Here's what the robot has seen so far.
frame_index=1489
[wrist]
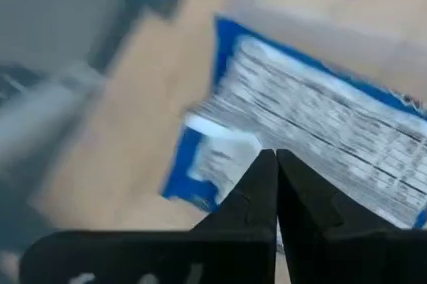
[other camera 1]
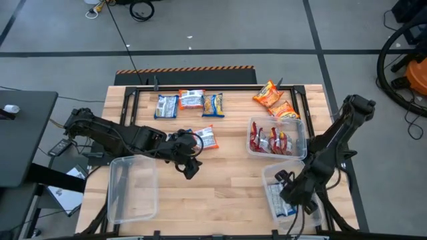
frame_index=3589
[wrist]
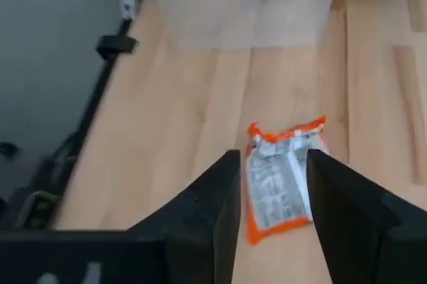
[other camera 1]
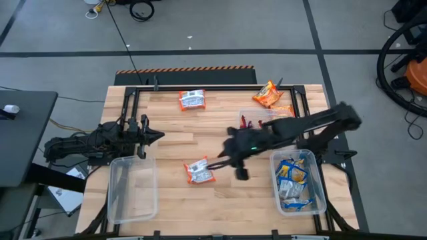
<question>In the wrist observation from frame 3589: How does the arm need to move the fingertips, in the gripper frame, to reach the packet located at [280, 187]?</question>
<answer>Right 2.5cm; down 14.7cm; forward 19.8cm.</answer>
